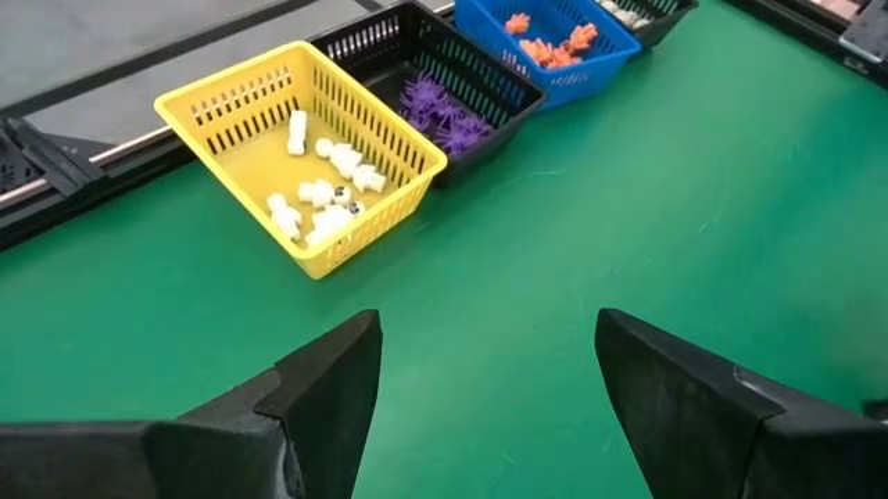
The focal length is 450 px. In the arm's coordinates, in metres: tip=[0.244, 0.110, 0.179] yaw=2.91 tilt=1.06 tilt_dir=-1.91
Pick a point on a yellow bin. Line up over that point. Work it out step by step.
Yellow bin: pixel (308, 153)
Spot straight below the gripper: (408, 487)
Gap right in the picture: about -0.089 m
Gap up in the picture: about 0.212 m
Picture right, in the arm's axes = (cos(yaw), sin(yaw)) = (cos(2.91), sin(2.91)) = (-0.973, 0.230)
Picture up, in the arm's axes = (-sin(yaw), cos(yaw)) = (-0.230, -0.973)
Move = gap right * picture right + gap up * picture up = -0.089 * (-0.973, 0.230) + 0.212 * (-0.230, -0.973) = (0.038, -0.227) m
Goal = tip + move = (0.244, 0.110) + (0.038, -0.227) = (0.282, -0.117) m
Length of the move = sqrt(0.038^2 + (-0.227)^2) = 0.230 m
Lined up already (within 0.02 m)? 0.230 >= 0.02, so no
